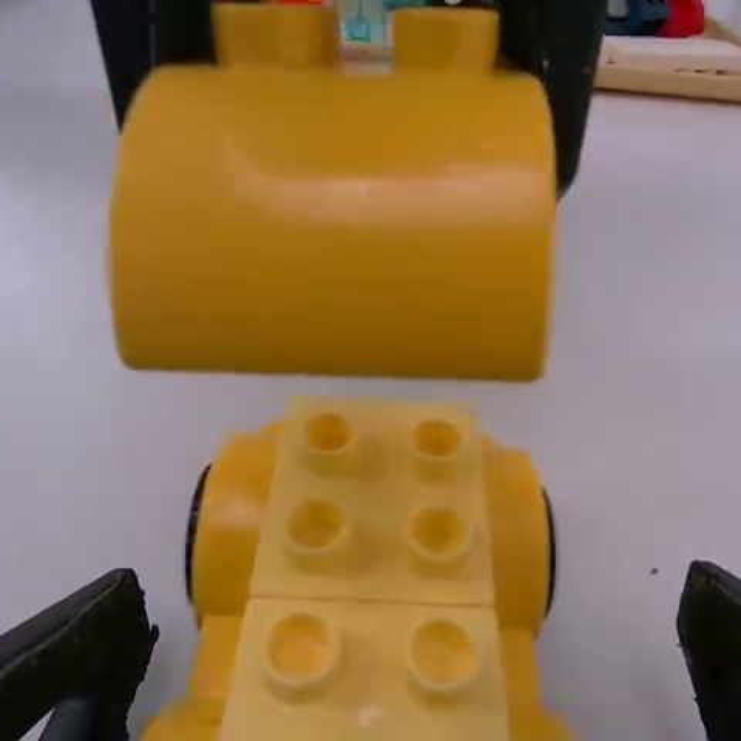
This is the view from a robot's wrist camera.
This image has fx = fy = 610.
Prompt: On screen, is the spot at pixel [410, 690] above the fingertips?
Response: No.

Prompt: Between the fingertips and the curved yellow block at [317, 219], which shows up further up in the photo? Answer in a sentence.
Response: The curved yellow block at [317, 219] is further up in the photo.

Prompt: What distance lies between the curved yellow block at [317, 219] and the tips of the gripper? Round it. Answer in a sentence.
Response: The curved yellow block at [317, 219] is located 3 in from the end effector's fingertips.

